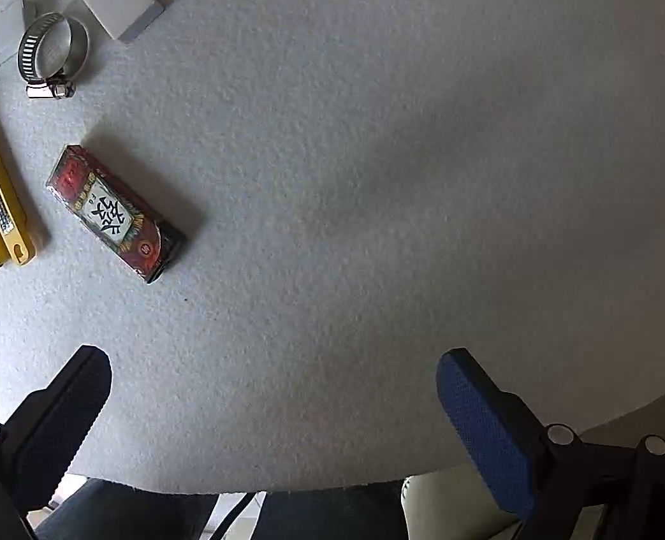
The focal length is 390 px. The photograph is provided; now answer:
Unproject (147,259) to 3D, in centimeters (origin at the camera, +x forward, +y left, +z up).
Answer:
(14.7, 7.5, 0.4)

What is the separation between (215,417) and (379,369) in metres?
0.087

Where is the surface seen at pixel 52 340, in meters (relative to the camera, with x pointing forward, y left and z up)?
(0.182, 0.158, -0.045)

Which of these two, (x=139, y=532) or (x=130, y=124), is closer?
(x=130, y=124)

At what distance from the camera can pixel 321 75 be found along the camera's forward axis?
135 millimetres

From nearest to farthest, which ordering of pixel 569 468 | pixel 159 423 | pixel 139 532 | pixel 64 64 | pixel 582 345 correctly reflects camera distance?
pixel 569 468 < pixel 64 64 < pixel 582 345 < pixel 159 423 < pixel 139 532

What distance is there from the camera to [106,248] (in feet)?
0.530

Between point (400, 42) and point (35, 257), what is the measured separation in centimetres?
20.6

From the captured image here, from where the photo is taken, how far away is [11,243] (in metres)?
0.150

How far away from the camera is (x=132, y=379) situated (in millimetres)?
183

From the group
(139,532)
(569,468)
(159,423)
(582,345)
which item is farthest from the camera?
(139,532)

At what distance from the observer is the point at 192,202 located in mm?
153

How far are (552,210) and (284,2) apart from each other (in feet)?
0.450

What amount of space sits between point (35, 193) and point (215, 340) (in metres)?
0.121

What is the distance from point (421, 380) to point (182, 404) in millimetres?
119

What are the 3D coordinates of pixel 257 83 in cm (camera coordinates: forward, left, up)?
(13.7, 2.7, 7.2)

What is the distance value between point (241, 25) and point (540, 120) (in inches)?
4.96

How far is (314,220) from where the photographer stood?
153 mm

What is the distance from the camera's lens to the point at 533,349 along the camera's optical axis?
0.166 metres

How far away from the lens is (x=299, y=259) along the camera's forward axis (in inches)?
6.22

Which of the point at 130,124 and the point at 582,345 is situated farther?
the point at 582,345

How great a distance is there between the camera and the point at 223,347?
173 mm

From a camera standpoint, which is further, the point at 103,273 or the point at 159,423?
the point at 159,423
